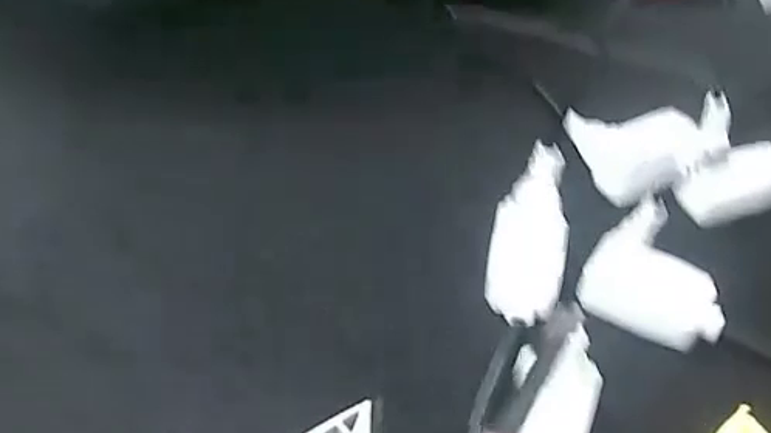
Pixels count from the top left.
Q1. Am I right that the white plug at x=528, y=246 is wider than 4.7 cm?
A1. No

